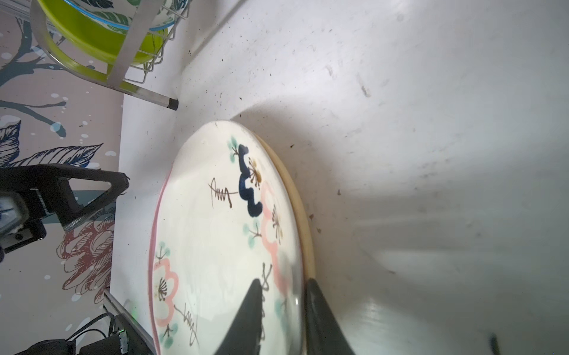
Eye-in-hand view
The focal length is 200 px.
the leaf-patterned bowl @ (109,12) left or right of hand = left
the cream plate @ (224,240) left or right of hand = left
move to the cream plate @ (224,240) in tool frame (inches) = left: 1.8, then down: 1.1, then forward: 2.3
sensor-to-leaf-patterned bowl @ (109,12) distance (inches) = 8.1
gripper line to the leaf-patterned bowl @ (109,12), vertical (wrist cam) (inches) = up: 5.3
